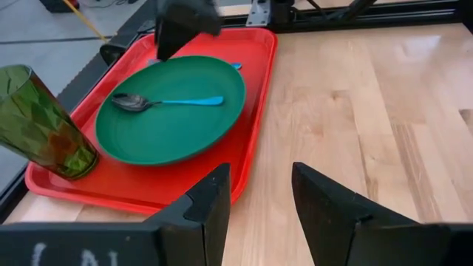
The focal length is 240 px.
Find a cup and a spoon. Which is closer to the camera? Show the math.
Cup: pixel (41, 135), depth ≈ 29.6 cm
Spoon: pixel (131, 103), depth ≈ 43.0 cm
Comparison: 29.6 < 43.0
Answer: cup
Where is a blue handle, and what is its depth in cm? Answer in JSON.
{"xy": [216, 100], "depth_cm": 41.7}
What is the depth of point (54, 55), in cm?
289.6
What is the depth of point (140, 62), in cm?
56.8
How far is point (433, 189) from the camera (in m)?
0.274
